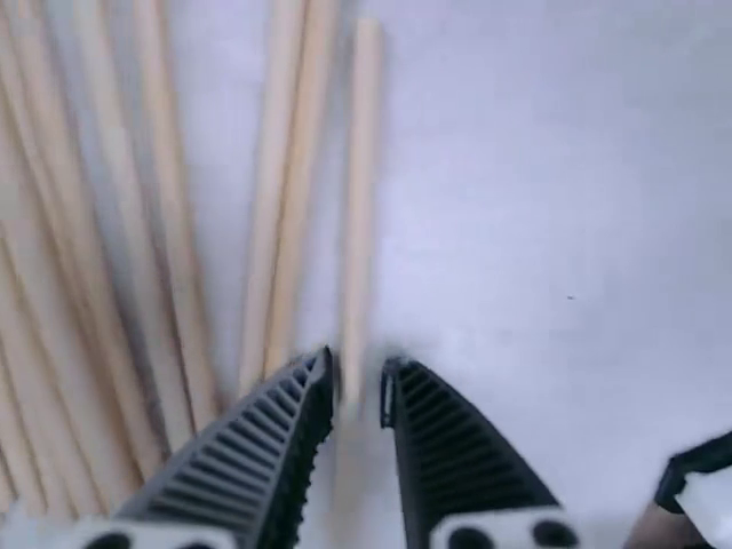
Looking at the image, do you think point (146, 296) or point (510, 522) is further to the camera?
point (146, 296)

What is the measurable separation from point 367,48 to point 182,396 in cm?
9.8

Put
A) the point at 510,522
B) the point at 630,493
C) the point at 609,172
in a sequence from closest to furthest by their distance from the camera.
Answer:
the point at 510,522, the point at 609,172, the point at 630,493

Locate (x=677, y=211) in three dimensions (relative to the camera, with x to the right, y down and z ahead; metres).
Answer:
(0.070, -0.015, 0.117)

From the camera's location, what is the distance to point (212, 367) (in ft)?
0.46

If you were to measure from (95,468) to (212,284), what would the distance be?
2.21 inches

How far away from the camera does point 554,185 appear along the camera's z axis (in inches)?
4.54

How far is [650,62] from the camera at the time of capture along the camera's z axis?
105mm

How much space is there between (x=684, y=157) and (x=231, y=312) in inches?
4.41

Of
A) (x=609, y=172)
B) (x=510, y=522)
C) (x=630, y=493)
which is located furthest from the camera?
(x=630, y=493)

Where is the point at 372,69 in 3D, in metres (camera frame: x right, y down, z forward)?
(0.001, -0.042, 0.106)

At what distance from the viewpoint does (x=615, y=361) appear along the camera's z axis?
0.13 meters

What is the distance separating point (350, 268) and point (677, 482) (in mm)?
111

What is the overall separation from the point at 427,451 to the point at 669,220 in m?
0.08

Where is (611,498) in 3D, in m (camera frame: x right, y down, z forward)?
(0.072, 0.065, 0.152)

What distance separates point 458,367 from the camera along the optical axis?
0.13 metres

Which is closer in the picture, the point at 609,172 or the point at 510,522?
the point at 510,522

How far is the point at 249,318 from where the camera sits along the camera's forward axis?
12.9 centimetres

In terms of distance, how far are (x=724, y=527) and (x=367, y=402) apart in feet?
0.31

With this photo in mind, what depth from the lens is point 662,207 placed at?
11.7cm

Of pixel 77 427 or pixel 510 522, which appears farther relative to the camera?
pixel 77 427

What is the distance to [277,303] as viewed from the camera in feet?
0.42

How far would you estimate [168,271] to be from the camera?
128 mm
